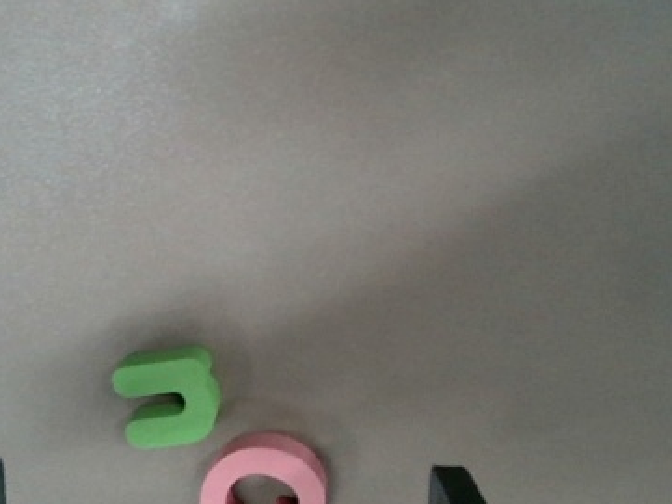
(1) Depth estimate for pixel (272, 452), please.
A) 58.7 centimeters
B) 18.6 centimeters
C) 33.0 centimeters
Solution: B
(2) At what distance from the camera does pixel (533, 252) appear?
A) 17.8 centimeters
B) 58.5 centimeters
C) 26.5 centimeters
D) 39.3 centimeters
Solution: A
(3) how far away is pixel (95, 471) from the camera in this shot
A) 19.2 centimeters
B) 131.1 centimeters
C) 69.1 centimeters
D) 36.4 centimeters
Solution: A
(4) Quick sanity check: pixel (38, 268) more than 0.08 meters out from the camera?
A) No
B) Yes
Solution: B
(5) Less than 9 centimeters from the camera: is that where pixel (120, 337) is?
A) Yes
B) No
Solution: B
